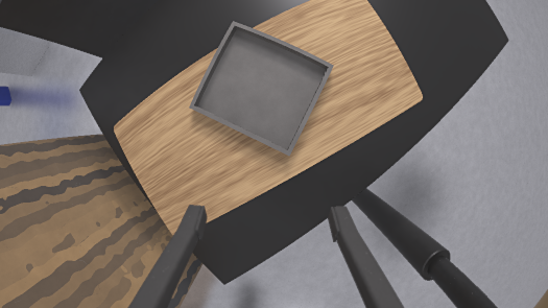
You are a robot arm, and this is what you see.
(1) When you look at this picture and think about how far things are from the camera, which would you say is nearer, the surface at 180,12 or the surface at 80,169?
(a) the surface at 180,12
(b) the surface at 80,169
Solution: (a)
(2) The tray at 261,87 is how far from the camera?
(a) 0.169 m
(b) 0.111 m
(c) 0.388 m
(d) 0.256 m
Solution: (c)
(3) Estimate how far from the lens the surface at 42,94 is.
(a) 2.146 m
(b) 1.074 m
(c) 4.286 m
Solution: (b)
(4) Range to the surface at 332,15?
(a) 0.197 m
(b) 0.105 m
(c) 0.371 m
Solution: (c)
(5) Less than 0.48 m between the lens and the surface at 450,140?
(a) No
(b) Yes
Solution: (a)
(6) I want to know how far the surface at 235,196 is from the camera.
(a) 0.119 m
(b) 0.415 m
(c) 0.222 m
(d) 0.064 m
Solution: (b)
